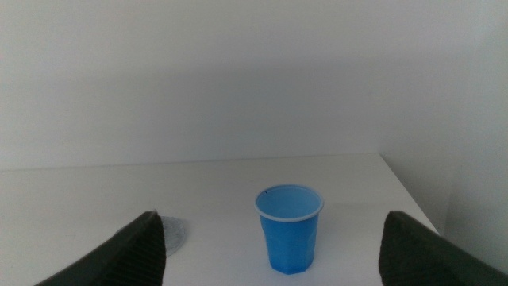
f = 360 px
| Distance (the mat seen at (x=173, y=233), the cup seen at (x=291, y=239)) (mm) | 168 |
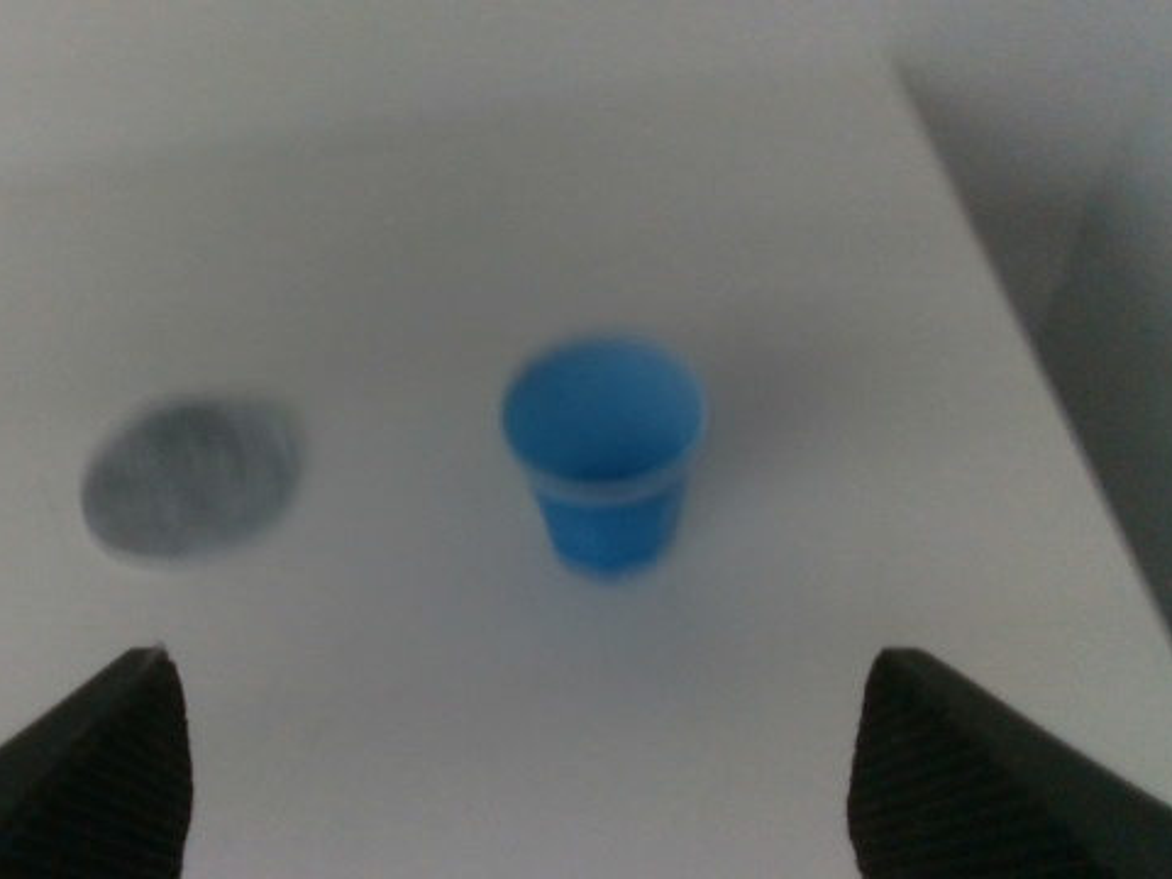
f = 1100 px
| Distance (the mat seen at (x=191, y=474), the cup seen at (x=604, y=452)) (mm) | 178 |
